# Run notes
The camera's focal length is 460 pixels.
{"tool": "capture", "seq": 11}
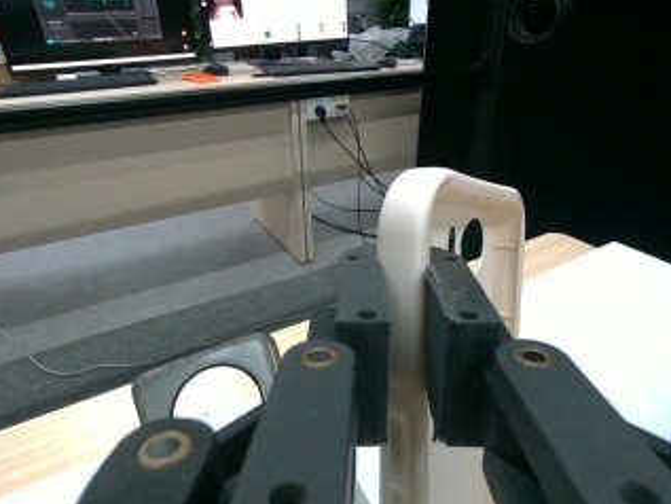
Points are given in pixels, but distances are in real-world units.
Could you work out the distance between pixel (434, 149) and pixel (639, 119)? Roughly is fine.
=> 2 ft
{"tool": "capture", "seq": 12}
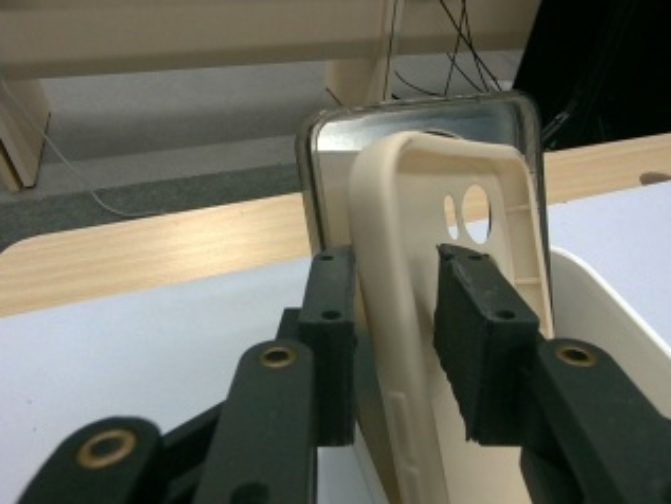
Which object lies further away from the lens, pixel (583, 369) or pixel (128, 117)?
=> pixel (128, 117)
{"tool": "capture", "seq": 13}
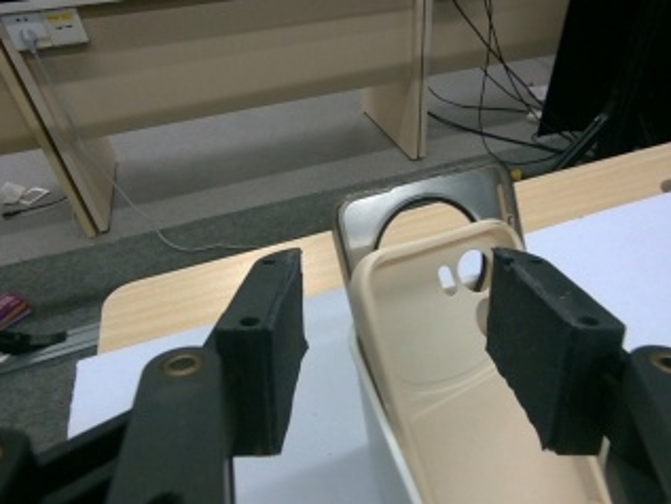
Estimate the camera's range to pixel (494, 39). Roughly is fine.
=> 5 ft
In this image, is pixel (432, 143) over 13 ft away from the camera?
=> no
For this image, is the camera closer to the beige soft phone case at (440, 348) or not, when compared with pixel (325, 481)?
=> yes
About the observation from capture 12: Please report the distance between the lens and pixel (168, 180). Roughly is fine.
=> 5 ft
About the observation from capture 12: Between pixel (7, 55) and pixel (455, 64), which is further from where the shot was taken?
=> pixel (455, 64)
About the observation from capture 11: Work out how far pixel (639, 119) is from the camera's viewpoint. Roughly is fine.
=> 3 ft
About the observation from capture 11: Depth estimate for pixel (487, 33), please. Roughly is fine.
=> 4 ft
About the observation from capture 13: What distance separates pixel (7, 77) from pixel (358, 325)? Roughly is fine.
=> 5 ft
